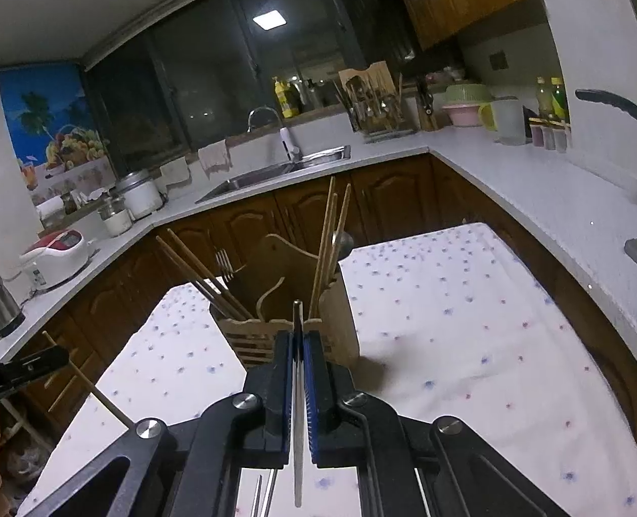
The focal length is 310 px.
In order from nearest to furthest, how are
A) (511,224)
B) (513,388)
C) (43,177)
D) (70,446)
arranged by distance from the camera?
(513,388), (70,446), (511,224), (43,177)

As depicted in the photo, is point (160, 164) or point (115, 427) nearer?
point (115, 427)

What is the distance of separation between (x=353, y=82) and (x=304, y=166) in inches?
20.49

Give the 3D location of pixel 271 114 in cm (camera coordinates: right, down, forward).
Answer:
(-25.7, -82.9, 164.7)

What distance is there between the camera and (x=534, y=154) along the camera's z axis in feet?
2.46

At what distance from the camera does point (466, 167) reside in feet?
2.57

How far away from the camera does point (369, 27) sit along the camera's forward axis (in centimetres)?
151.7

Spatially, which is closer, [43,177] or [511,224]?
[511,224]

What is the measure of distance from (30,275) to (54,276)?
15.9 centimetres

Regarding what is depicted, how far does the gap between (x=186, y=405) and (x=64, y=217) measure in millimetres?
1700

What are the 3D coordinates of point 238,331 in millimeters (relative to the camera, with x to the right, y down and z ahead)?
(-91, 84, 344)

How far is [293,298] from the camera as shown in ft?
1.20

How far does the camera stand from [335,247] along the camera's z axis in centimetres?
31.2

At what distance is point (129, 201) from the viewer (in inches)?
63.32

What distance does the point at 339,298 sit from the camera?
33.0cm

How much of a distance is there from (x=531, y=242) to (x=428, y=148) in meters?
0.81

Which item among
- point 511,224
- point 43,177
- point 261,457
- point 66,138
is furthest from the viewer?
point 66,138

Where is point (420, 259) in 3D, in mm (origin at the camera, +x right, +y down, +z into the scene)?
(187, 2, 552)

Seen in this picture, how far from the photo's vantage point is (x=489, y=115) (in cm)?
91.4

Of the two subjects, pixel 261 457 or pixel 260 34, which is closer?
pixel 261 457

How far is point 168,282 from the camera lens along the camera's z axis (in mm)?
1550

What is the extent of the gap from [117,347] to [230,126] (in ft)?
5.01

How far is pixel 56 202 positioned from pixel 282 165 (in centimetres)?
140.4
